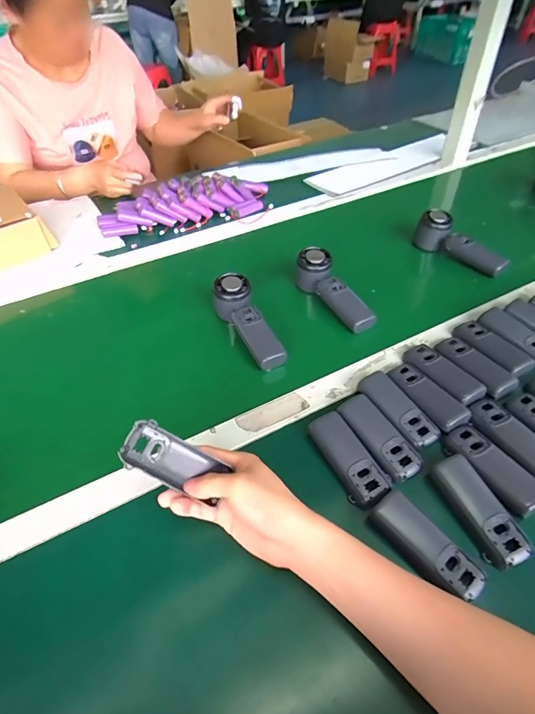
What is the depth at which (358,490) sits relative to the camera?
41.0 cm

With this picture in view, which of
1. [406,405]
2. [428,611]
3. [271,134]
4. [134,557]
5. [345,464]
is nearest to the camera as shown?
[428,611]

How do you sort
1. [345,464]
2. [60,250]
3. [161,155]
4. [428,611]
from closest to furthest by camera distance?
[428,611] < [345,464] < [60,250] < [161,155]

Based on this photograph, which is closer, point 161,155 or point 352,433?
point 352,433

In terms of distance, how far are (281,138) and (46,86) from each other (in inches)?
25.36

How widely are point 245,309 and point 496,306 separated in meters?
0.359

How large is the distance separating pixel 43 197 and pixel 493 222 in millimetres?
978

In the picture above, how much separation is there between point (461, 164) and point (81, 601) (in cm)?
124.3

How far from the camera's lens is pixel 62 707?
70.2cm

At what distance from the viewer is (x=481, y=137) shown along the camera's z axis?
124.9 centimetres

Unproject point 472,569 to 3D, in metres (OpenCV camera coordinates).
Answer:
(0.179, 0.186, 0.354)

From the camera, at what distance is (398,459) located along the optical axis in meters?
0.428

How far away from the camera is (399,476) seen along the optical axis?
42.2 centimetres

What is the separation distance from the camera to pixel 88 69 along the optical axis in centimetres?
97.4

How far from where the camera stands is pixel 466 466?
16.61 inches

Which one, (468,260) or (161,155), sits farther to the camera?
(161,155)

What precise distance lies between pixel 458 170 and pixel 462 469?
2.707ft

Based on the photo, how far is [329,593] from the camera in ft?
1.095

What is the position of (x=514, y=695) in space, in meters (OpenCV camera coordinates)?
(0.160, 0.219, 0.262)

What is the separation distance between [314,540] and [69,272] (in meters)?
0.606

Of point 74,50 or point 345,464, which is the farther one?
point 74,50

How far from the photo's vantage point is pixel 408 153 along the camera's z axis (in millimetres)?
1013

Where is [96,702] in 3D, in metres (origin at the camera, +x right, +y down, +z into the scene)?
(-0.307, 0.620, 0.730)
